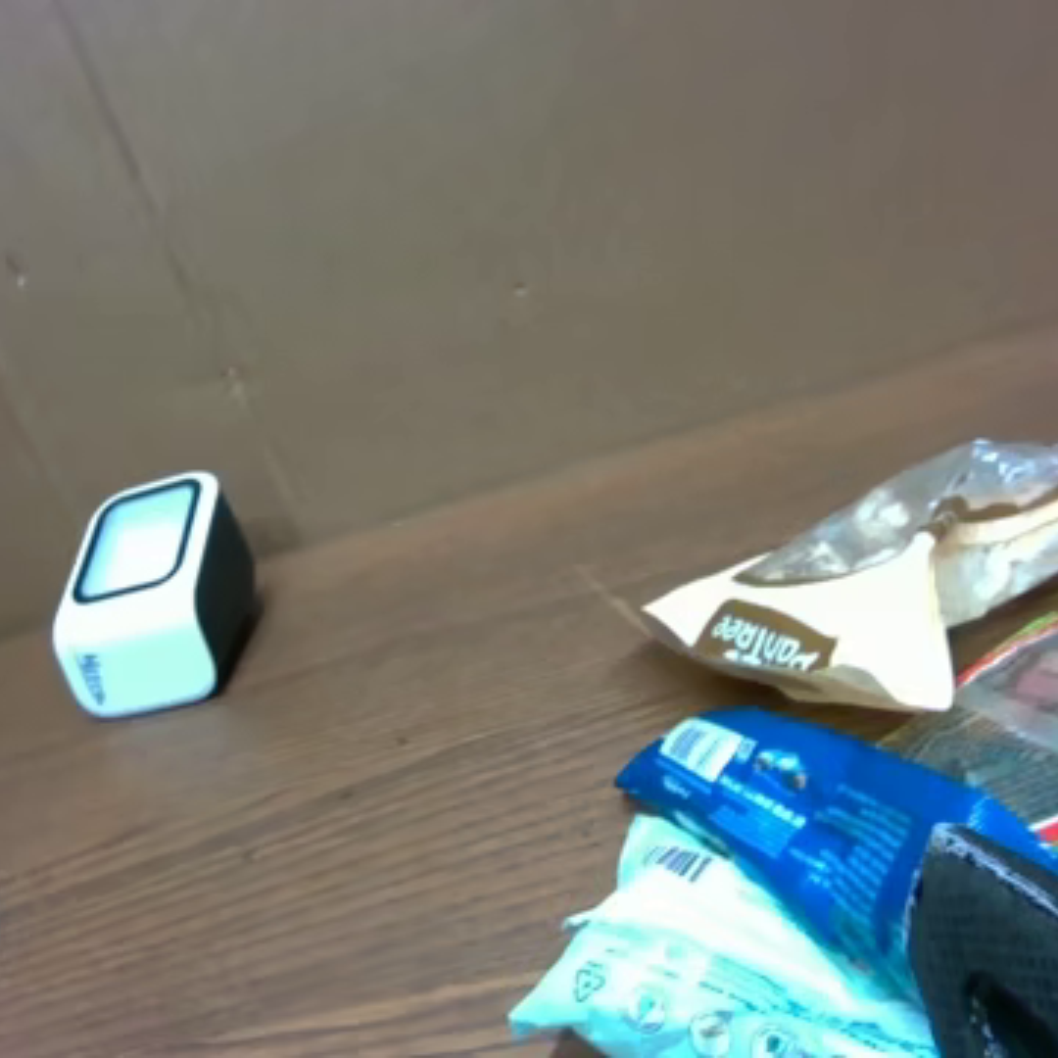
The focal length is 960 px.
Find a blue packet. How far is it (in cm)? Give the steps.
Location: (821, 809)
Edges: (872, 970), (948, 779)
Span in pixels = sqrt((948 - 872)^2 + (970 - 779)^2) = 206 px
Physical span ≈ 4.9 cm
Distance = focal length * physical span / span in pixels = 960 * 4.9 / 206 = 22.8 cm
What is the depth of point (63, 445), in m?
0.650
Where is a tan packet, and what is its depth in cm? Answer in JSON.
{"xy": [821, 621], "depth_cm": 33.7}
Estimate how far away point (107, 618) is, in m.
0.514
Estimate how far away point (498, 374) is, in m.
0.620
